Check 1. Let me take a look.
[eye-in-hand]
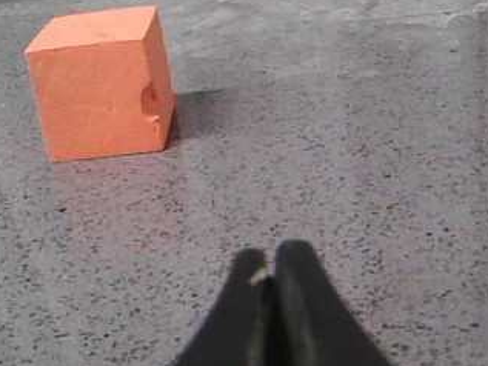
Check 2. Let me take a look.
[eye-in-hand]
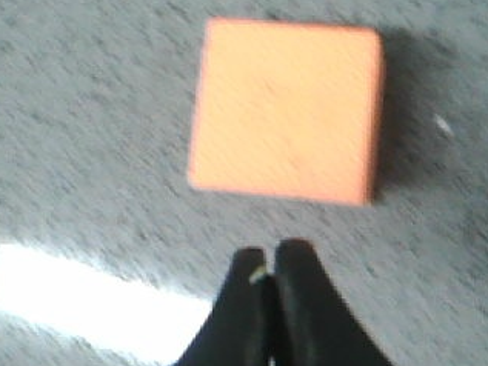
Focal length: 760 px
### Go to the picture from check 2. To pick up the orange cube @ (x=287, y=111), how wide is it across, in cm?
From the image, the width of the orange cube @ (x=287, y=111) is estimated at 6.3 centimeters.

